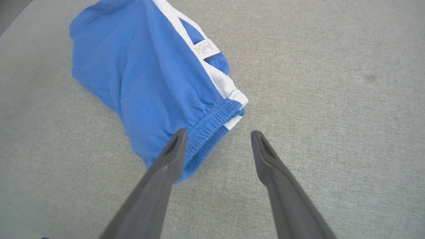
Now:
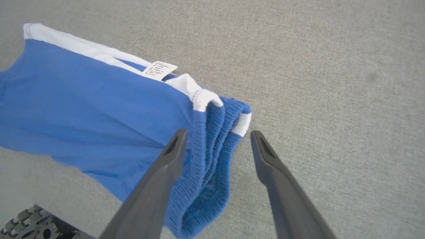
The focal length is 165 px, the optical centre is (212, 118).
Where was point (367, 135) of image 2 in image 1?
[365, 138]
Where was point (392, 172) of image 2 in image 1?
[391, 168]
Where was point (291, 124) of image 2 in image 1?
[299, 134]
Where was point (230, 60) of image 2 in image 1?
[239, 83]
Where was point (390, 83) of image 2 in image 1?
[376, 92]
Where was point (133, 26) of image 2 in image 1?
hidden
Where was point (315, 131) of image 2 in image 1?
[321, 138]
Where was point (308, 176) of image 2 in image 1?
[321, 179]
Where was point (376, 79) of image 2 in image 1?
[364, 90]
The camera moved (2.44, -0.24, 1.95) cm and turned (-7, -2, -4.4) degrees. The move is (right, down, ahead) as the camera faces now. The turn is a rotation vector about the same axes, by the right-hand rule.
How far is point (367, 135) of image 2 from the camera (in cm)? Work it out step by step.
Match in image 1: (365, 138)
Lens distortion: too large to triangulate
Depth by eye ≈ 13.9 cm
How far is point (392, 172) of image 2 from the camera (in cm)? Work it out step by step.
Match in image 1: (391, 168)
Lens distortion: too large to triangulate
Depth by eye ≈ 13.1 cm
